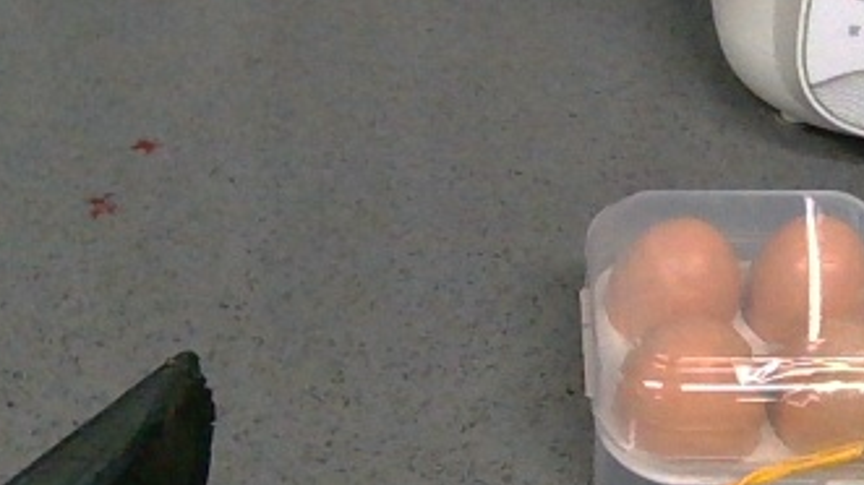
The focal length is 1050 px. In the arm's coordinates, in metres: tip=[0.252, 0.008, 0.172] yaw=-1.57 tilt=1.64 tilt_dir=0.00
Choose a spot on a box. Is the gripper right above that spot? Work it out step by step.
Box: at (760, 335)
Going straight down, the gripper lands: below the image
Gap right in the image ≈ 0.061 m
Gap up in the image ≈ 0.176 m
Image right, in the arm's axes = (cos(yaw), sin(yaw)) = (cos(-1.57), sin(-1.57)) = (0.001, -1.000)
Image up, in the arm's axes = (-sin(yaw), cos(yaw)) = (1.000, 0.001)
Move = gap right × image right + gap up × image up = 0.061 × (0.001, -1.000) + 0.176 × (1.000, 0.001) = (0.176, -0.061) m
Target = tip + move = (0.252, 0.008) + (0.176, -0.061) = (0.428, -0.053) m
Distance to move = √(0.176² + (-0.061)²) = 0.186 m
Lined up (within 0.02 m)? 0.186 ≥ 0.02, so no
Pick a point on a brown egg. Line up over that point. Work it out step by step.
Brown egg: at (679, 269)
Going straight down, the gripper lands: below the image
Gap right in the image ≈ 0.037 m
Gap up in the image ≈ 0.190 m
Image right, in the arm's axes = (cos(yaw), sin(yaw)) = (cos(-1.57), sin(-1.57)) = (0.001, -1.000)
Image up, in the arm's axes = (-sin(yaw), cos(yaw)) = (1.000, 0.001)
Move = gap right × image right + gap up × image up = 0.037 × (0.001, -1.000) + 0.190 × (1.000, 0.001) = (0.190, -0.037) m
Target = tip + move = (0.252, 0.008) + (0.190, -0.037) = (0.442, -0.029) m
Distance to move = √(0.190² + (-0.037)²) = 0.194 m
Lined up to begin with (within 0.02 m)? 0.194 ≥ 0.02, so no
